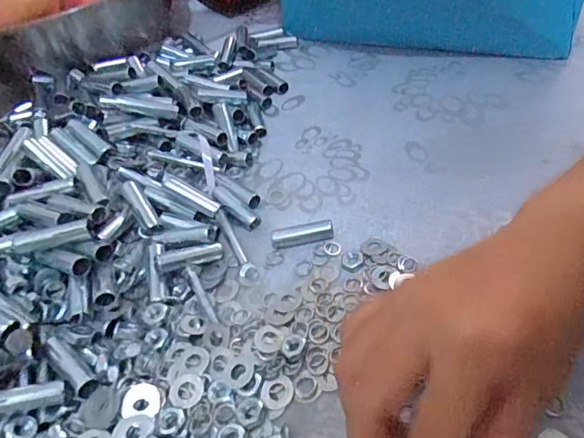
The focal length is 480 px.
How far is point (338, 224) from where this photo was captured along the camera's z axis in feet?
1.038

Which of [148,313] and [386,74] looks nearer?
[148,313]

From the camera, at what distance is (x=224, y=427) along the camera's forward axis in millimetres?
248

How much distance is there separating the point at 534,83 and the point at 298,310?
272 millimetres

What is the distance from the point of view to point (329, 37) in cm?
45.9

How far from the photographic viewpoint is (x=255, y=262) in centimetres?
31.2

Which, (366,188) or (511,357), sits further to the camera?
(366,188)

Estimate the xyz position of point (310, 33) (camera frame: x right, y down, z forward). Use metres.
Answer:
(0.019, -0.186, 0.465)

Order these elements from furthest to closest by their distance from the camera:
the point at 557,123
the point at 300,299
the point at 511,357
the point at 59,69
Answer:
the point at 59,69, the point at 557,123, the point at 300,299, the point at 511,357

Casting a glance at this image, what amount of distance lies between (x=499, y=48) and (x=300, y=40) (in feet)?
0.646

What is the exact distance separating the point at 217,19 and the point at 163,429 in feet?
1.442

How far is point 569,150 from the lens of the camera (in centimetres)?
30.8

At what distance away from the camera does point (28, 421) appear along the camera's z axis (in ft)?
0.882

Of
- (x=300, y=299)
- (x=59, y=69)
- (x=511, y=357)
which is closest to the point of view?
(x=511, y=357)

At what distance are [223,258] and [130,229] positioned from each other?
0.215 feet

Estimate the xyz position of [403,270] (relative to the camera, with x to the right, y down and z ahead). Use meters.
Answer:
(0.067, 0.030, 0.278)

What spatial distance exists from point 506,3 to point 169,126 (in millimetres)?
294

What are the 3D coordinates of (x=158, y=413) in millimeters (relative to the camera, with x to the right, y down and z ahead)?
(-62, 94, 258)

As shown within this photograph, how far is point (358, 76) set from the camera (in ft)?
1.392

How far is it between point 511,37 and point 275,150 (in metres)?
0.230

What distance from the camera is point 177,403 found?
0.262 metres

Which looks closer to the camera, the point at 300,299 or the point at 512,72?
the point at 300,299

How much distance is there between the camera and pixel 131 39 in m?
0.459
